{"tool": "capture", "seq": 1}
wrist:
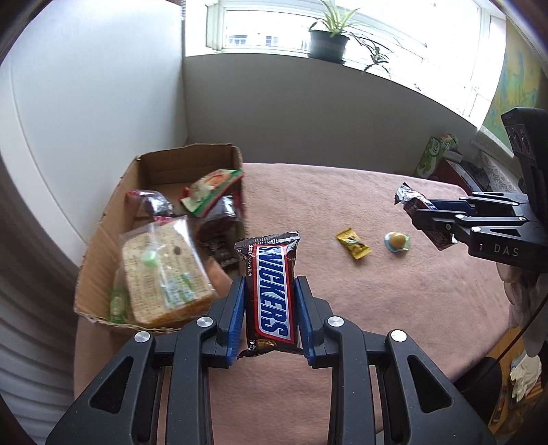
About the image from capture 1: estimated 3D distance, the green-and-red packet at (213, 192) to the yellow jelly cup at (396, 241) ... 25.7 cm
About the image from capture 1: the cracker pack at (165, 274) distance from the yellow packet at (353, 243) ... 22.4 cm
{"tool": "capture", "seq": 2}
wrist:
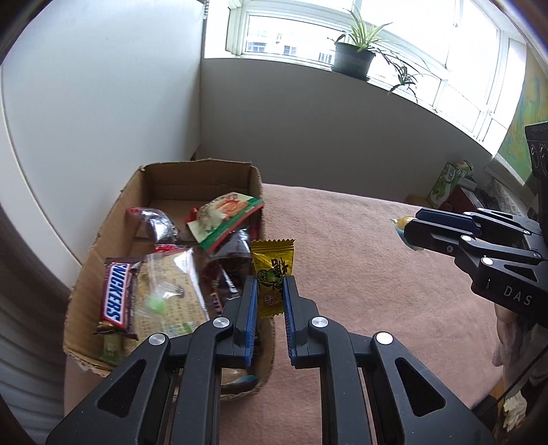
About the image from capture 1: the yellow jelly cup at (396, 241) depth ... 26.3 cm
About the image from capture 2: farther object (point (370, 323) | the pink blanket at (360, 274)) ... the pink blanket at (360, 274)
